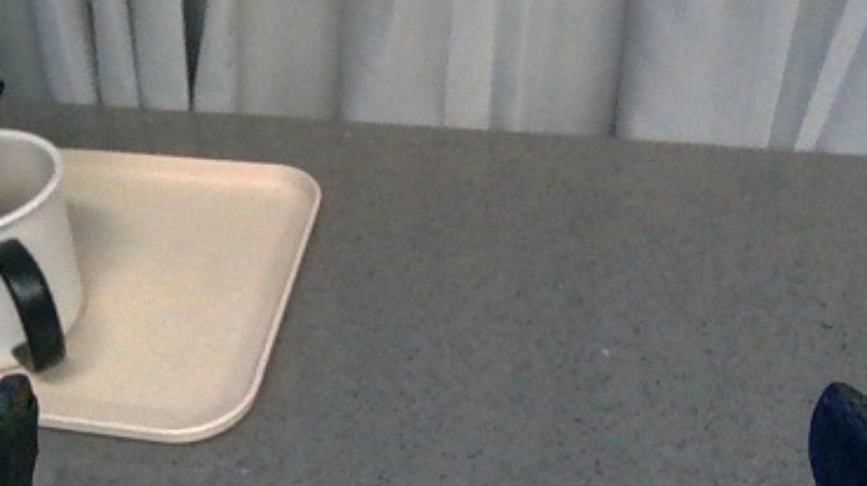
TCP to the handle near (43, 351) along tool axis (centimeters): 24.4
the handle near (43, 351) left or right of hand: left
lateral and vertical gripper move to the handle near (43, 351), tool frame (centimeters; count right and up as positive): -14.2, -19.2
